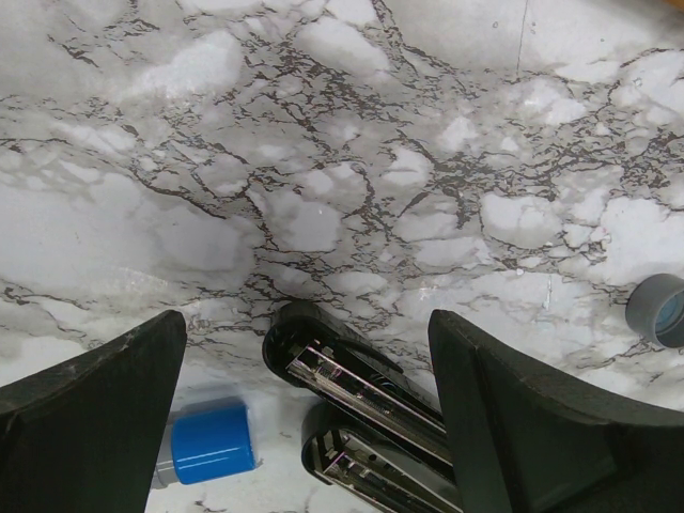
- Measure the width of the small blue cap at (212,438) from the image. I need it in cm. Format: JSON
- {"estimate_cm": 3.1}
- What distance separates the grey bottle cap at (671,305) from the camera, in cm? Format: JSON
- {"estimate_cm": 22.3}
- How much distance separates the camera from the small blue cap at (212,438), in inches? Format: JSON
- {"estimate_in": 7.4}
